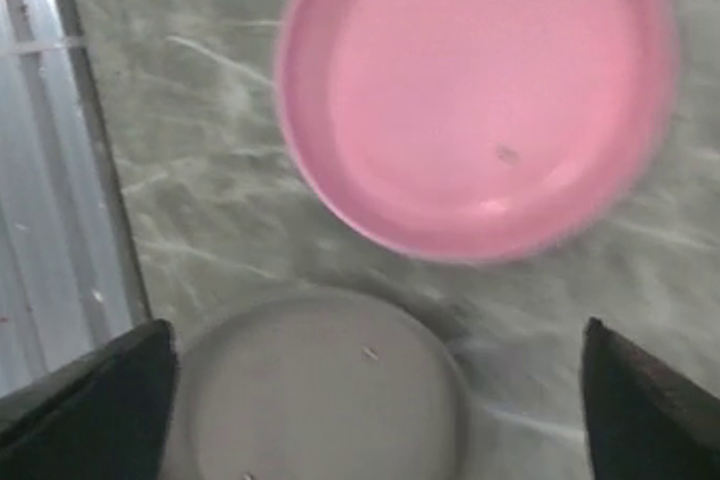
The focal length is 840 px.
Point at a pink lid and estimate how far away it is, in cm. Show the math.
Location: (474, 79)
Endpoints: (277, 67), (674, 67)
Size in pixels = 674 - 277 = 397 px
Real size ≈ 11.3 cm
Depth = focal length × real size / size in pixels = 840 × 11.3 / 397 = 23.9 cm
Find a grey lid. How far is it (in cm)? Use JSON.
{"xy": [317, 430], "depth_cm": 31.1}
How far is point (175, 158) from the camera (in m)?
0.289
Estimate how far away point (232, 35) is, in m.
0.274
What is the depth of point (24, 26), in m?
0.281
